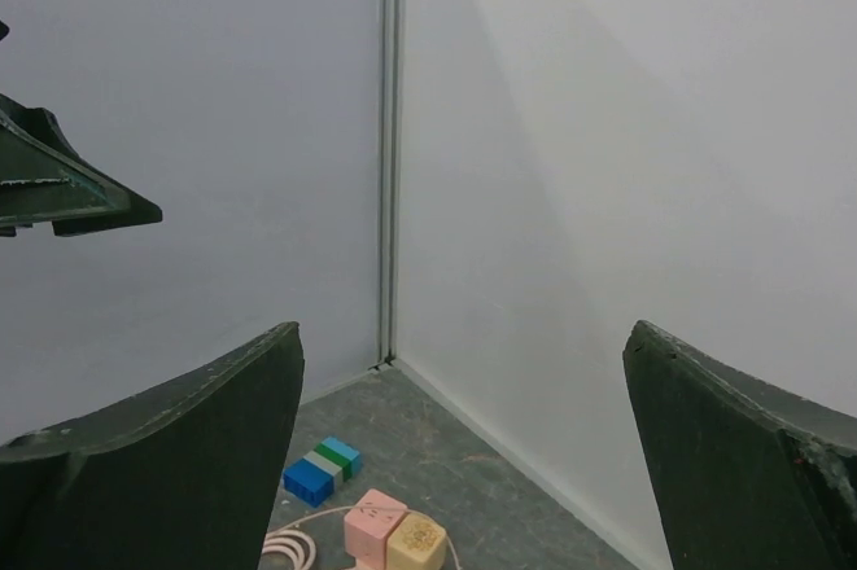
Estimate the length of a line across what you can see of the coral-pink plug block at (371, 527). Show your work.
Actual size ≈ 6.0 cm
Edges: (344, 518), (389, 534)
Size in pixels = √((389 - 344)² + (534 - 518)²) = 48 px
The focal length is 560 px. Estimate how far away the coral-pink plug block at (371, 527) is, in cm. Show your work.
Distance from the camera = focal length × actual size / size in pixels = 560 × 6.0 / 48 = 70.0 cm
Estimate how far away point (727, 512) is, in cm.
9.0
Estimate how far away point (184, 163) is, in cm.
79.7
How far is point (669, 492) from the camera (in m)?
0.116
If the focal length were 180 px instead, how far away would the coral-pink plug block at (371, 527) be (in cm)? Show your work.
Distance from the camera = focal length × actual size / size in pixels = 180 × 6.0 / 48 = 22.5 cm
